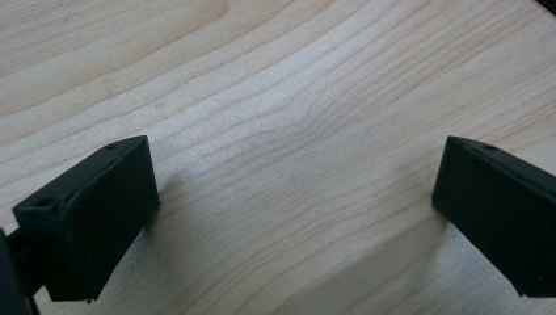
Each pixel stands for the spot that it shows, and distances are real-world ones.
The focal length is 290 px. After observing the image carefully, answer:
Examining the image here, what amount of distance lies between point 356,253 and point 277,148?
45mm

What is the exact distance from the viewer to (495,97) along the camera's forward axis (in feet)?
0.38

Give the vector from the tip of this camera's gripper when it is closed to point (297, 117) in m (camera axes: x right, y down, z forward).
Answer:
(0.003, -0.011, 0.002)

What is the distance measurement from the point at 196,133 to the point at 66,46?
0.07m

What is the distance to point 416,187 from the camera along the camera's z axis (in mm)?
101

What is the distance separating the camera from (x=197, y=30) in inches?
4.86

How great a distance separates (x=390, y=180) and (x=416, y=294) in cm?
3.7

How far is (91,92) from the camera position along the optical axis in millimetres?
112

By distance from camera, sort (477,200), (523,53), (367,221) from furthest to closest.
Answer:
(523,53) > (367,221) > (477,200)

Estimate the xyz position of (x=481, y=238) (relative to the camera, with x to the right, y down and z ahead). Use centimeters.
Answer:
(5.1, 2.0, 7.1)

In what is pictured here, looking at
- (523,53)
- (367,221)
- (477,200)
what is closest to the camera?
(477,200)

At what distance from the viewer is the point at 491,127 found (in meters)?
0.11

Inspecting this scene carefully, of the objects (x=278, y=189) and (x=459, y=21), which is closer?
(x=278, y=189)

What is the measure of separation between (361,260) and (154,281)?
2.60 inches

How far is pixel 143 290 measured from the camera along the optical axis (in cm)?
8.8

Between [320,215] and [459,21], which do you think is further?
[459,21]

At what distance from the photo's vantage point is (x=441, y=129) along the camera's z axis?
109 mm

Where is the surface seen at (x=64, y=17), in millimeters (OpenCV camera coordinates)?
(-94, -62, 125)

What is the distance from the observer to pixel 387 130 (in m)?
0.11

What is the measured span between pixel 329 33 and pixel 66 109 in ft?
0.36

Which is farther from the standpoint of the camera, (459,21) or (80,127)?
(459,21)

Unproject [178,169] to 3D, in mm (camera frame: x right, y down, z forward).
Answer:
(-35, 4, 101)

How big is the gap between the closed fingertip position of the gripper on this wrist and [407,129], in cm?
4.5

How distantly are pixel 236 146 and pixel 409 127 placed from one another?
0.217 feet

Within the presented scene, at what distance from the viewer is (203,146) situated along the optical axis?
105 millimetres

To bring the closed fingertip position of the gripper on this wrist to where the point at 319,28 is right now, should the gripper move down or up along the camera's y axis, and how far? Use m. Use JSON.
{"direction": "up", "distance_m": 0.052}

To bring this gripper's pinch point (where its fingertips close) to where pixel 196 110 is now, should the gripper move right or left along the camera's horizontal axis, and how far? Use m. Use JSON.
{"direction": "left", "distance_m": 0.036}
